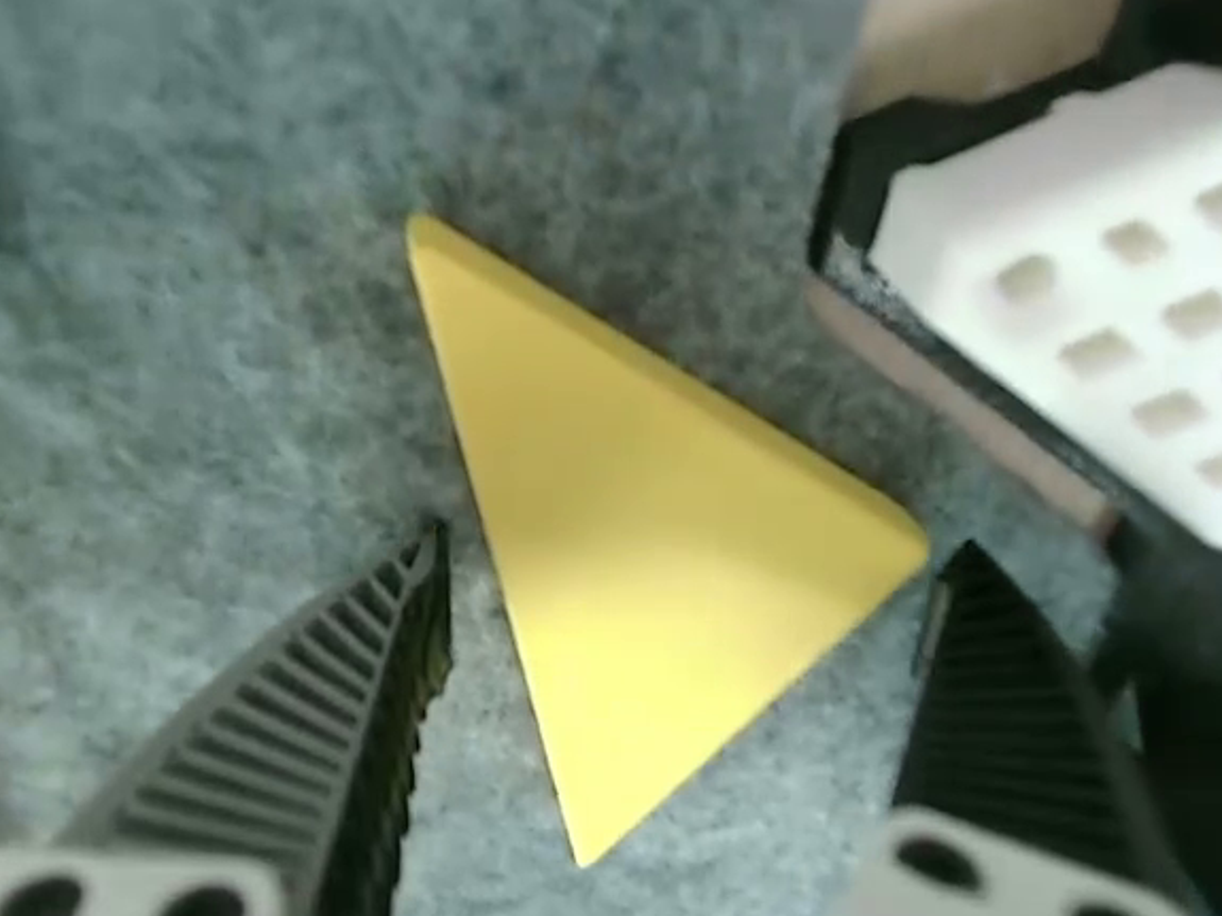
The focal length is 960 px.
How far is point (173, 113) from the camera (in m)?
0.10
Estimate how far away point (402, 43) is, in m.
0.09
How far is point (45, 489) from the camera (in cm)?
11.8
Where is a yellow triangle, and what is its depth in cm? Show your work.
Position in the image: (659, 538)
Endpoints: (488, 543), (816, 453)
Size in pixels = √((816 - 488)² + (543 - 453)²) = 340 px
Actual size ≈ 4.0 cm
Distance from the camera = focal length × actual size / size in pixels = 960 × 4.0 / 340 = 11.3 cm
